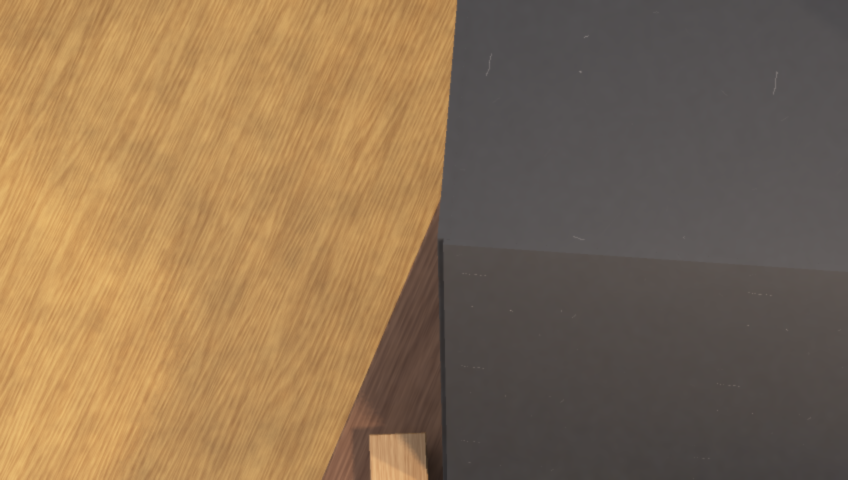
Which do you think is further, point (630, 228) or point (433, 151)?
point (433, 151)

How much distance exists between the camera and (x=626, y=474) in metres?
1.735

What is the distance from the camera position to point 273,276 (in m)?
2.679

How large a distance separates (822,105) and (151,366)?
1436 millimetres

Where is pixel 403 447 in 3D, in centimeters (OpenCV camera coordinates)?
(-1.7, 17.7, 185.3)

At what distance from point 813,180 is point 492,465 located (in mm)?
504

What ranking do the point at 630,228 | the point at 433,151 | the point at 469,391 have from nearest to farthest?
the point at 630,228 → the point at 469,391 → the point at 433,151

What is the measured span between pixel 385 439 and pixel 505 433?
8.64 inches

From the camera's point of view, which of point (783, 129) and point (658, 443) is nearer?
point (783, 129)

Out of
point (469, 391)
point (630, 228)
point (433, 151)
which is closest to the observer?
point (630, 228)

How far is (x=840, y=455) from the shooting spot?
1.643 meters

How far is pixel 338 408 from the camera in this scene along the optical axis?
261.4 cm

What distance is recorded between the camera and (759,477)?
1.714 m

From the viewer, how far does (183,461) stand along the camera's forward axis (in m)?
2.592

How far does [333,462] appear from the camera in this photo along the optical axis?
1.899 m

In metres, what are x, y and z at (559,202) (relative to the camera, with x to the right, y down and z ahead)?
(0.082, -0.023, 1.322)

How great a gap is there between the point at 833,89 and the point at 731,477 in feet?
1.529

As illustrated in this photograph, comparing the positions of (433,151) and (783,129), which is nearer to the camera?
(783,129)

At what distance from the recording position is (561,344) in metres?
1.462

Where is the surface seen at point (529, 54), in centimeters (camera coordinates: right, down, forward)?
(6.6, -11.6, 136.1)

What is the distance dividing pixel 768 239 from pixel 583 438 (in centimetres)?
38.6

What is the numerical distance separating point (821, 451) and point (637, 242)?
1.314ft

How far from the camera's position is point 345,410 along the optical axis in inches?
102.86
